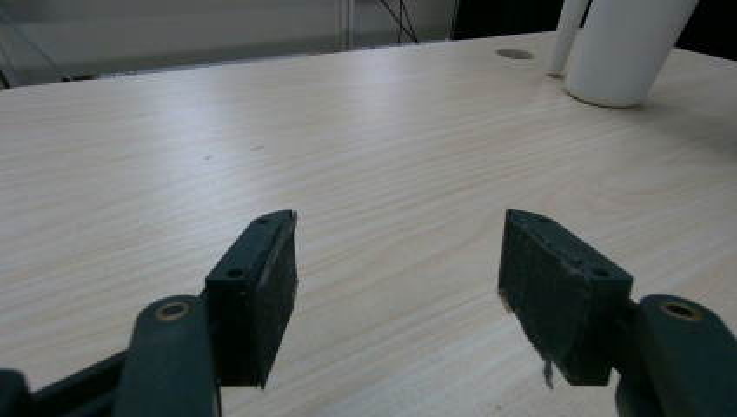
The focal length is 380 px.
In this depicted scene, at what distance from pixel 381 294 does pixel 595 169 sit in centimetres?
18.2

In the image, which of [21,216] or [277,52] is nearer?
[21,216]

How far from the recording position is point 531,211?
0.686ft

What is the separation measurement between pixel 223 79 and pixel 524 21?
110.7 centimetres

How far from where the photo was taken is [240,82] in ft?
1.17

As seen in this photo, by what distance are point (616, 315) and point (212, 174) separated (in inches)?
8.40

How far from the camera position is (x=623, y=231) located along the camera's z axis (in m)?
0.20

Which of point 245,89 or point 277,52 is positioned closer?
point 245,89

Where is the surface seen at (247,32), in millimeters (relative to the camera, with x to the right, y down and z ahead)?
(-424, -626, 1337)

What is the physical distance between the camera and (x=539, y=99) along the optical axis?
13.66 inches

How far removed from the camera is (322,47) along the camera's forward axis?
150.3 cm

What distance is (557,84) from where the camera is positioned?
38.4 centimetres

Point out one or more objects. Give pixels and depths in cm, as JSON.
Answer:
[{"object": "white cup", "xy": [628, 46], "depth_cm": 30.1}]

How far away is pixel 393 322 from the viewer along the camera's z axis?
14.8cm

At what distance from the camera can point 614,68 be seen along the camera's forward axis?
0.31 meters

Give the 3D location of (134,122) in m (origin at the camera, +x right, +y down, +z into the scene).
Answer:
(-0.174, -0.064, 0.280)

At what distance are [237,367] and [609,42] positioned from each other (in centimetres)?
36.5

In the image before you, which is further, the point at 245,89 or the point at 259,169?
the point at 245,89
